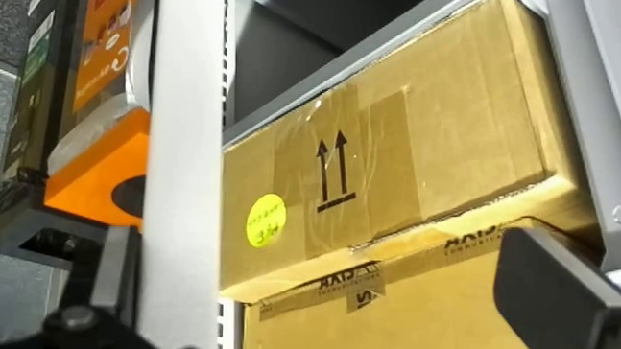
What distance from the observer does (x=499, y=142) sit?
1.918 ft

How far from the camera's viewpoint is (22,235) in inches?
47.98

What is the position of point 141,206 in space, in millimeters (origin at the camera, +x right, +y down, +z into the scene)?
(-295, 57, 1118)

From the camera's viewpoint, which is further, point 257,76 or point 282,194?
point 257,76

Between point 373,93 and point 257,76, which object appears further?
point 257,76

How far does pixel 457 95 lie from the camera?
0.63 meters

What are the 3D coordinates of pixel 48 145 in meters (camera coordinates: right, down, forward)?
(-0.489, -0.055, 1.168)

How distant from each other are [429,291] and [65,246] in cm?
98.4

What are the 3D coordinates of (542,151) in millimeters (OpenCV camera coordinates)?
(177, -18, 558)

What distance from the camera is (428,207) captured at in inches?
24.13

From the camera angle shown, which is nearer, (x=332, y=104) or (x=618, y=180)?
(x=618, y=180)

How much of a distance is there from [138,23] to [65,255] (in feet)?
1.95

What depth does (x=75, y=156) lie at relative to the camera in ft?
3.42

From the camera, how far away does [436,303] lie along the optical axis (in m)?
0.63

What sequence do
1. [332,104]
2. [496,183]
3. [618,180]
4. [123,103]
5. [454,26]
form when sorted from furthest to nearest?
[123,103]
[332,104]
[454,26]
[496,183]
[618,180]

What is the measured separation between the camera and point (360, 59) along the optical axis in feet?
2.36

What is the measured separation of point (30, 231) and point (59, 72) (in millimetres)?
324

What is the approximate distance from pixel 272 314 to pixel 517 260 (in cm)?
63.4

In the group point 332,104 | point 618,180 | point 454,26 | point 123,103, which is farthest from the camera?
point 123,103

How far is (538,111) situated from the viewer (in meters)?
0.57

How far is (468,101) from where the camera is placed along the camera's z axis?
0.62 metres

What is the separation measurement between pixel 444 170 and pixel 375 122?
10.2 cm

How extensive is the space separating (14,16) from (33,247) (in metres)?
0.70
